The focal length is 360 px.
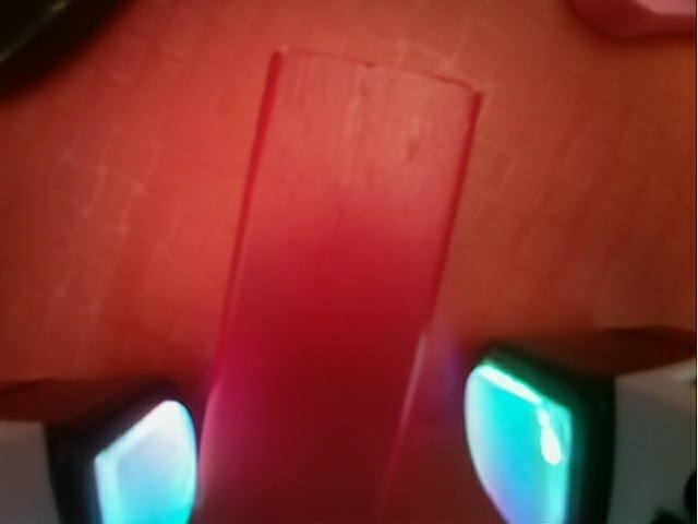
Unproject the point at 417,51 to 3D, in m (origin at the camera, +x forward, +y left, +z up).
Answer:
(0.075, -0.018, 0.046)

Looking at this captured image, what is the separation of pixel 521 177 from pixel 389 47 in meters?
0.040

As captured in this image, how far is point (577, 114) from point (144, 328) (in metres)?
0.107

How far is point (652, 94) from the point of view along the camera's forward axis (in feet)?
0.244

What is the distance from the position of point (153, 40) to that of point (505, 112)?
78 mm

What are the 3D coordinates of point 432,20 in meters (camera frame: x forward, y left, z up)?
(0.074, -0.022, 0.053)

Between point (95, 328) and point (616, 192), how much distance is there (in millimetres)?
121

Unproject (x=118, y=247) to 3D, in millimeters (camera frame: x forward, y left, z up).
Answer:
(77, 47, 4)

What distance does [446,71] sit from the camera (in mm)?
75

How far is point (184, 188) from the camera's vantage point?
3.01 inches

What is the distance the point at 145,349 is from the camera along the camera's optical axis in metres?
0.078

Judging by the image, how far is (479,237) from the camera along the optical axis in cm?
7.3

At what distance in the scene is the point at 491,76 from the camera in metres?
0.075

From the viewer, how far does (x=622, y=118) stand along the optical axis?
75 mm

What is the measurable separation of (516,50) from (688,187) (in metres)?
0.052

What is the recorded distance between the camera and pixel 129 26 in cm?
7.4

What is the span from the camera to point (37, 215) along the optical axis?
76 millimetres
